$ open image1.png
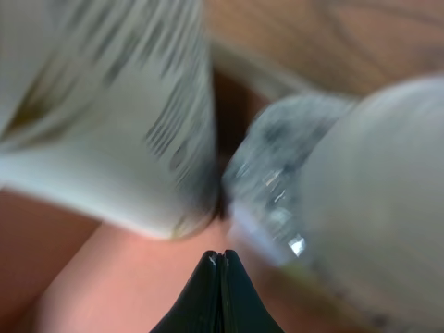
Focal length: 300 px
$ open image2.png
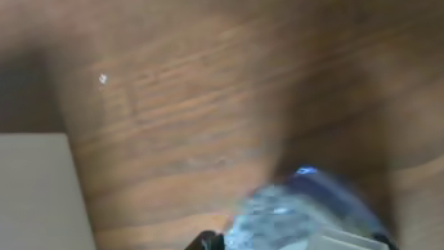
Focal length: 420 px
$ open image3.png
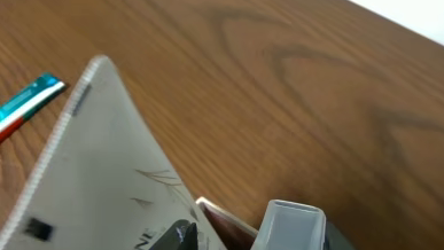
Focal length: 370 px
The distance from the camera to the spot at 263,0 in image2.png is 9.3 inches.
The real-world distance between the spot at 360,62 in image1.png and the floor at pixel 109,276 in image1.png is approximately 8.4 inches.
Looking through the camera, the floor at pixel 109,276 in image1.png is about 6.1 inches away.
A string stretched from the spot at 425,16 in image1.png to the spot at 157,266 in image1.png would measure 10.5 inches.
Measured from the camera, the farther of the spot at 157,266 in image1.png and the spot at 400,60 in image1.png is the spot at 400,60 in image1.png.
